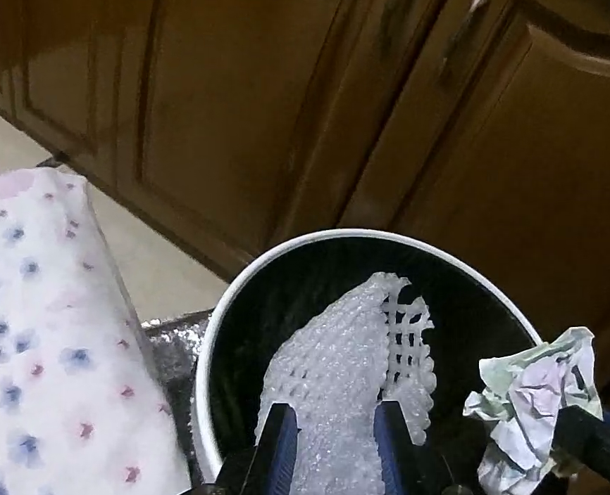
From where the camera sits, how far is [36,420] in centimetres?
14.9

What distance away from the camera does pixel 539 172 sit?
0.419 meters

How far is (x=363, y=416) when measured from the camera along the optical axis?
0.160m

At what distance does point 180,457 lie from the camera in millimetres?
159

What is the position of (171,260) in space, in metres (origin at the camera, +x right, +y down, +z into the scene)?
(-0.267, 0.021, 0.844)

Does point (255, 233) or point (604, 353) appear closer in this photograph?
point (604, 353)

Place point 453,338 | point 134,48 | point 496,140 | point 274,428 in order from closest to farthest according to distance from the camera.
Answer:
point 274,428 → point 453,338 → point 496,140 → point 134,48

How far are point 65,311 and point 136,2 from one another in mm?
585

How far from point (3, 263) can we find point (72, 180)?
88 mm

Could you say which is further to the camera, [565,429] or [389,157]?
[389,157]

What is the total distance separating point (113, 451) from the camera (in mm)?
150

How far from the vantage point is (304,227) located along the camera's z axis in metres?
0.640

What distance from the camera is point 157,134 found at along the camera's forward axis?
0.701 m

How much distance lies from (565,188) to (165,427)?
44.4cm

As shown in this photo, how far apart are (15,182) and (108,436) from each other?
18.1cm

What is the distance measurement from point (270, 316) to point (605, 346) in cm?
49.1

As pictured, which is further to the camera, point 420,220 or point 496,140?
point 420,220

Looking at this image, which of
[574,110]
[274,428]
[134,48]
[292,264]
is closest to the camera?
[274,428]

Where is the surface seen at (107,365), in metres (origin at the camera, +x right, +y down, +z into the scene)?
(-0.089, 0.050, 0.176)

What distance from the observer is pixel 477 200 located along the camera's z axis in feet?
1.571

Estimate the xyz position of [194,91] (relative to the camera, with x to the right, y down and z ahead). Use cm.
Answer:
(-16.6, -23.7, 60.9)

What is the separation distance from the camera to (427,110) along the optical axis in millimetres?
454

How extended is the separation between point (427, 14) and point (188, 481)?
447mm
